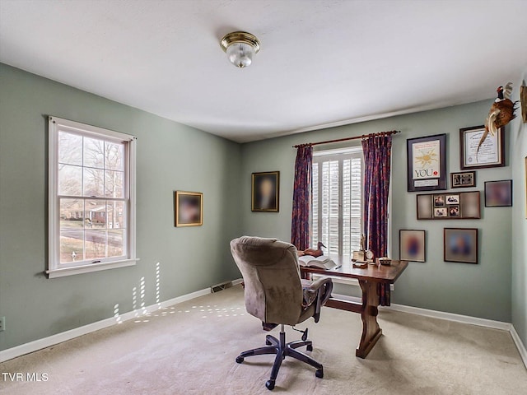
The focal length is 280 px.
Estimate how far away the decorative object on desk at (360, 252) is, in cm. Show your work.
Endpoints: (361, 234), (361, 262)
Actual size ~ 29.5 cm
Size in pixels = 262 - 234 = 28 px
Depth = focal length * actual size / size in pixels = 280 * 29.5 / 28 = 295.0 cm
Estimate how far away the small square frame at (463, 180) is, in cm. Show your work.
Endpoints: (450, 180), (475, 178)
Actual size ~ 29.9 cm
Size in pixels = sqrt((475 - 450)**2 + (180 - 178)**2) = 25 px
Depth = focal length * actual size / size in pixels = 280 * 29.9 / 25 = 334.9 cm
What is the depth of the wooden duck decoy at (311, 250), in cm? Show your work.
Endpoints: (301, 255), (323, 243)
Actual size ~ 26.4 cm
Size in pixels = sqrt((323 - 301)**2 + (255 - 243)**2) = 25 px
Depth = focal length * actual size / size in pixels = 280 * 26.4 / 25 = 295.7 cm
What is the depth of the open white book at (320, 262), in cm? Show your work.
Endpoints: (298, 263), (336, 263)
Actual size ~ 35.8 cm
Size in pixels = 336 - 298 = 38 px
Depth = focal length * actual size / size in pixels = 280 * 35.8 / 38 = 263.8 cm
